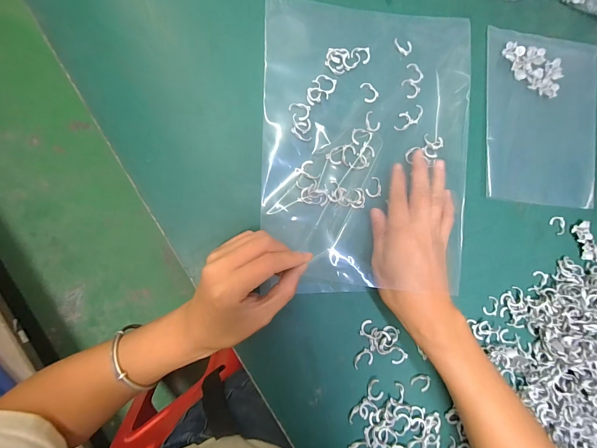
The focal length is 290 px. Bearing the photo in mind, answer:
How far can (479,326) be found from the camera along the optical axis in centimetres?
31.8

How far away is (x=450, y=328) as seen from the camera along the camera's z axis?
0.246m

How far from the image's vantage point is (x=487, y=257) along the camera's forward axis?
327 mm

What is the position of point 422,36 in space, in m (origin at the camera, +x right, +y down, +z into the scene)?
(0.137, -0.206, 0.312)

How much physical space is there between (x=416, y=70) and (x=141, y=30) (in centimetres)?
28.2

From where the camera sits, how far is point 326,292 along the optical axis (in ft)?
0.988

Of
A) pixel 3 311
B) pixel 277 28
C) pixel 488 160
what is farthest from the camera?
pixel 3 311

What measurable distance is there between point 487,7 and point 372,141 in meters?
0.218

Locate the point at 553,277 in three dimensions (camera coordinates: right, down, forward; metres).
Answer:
(0.298, 0.062, 0.333)

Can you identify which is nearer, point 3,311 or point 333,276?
point 333,276

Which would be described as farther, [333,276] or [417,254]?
[333,276]

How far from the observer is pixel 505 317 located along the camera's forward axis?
0.325 m

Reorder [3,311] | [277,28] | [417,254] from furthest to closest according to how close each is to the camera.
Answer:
[3,311], [277,28], [417,254]

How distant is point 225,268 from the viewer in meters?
0.218

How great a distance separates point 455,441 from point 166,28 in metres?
0.515

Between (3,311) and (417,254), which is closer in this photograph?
(417,254)

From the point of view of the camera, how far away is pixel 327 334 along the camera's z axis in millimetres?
300

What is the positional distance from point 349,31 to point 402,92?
0.279 ft

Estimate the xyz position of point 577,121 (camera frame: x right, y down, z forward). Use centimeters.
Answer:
(34.1, -12.5, 34.1)

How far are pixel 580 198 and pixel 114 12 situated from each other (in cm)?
53.1

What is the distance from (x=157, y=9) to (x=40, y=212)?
92.0cm

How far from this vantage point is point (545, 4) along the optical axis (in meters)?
0.340

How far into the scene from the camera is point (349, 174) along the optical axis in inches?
11.90
